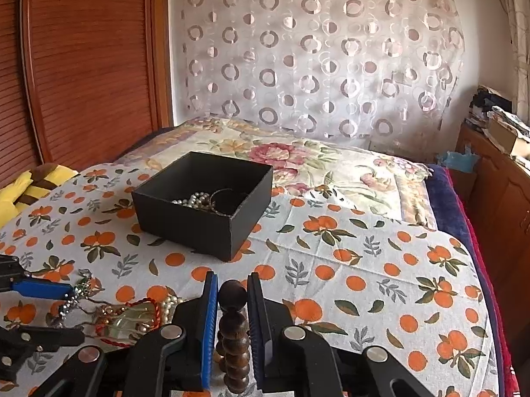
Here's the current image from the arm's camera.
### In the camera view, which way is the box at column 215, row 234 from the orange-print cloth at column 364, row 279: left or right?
left

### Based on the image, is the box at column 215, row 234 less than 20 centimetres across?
yes

